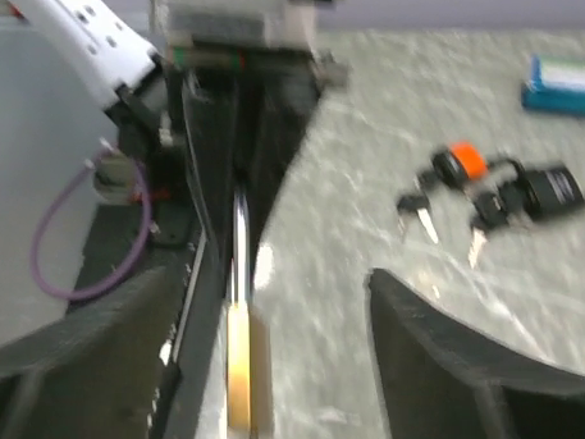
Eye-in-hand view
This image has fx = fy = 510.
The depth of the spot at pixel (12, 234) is 560 mm.
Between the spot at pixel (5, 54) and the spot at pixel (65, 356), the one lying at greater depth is the spot at pixel (5, 54).
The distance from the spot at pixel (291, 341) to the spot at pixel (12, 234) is 342 mm.
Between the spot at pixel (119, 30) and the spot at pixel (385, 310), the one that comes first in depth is the spot at pixel (385, 310).
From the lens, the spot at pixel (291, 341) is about 471 mm away.
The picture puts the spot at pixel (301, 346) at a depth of 467 mm.
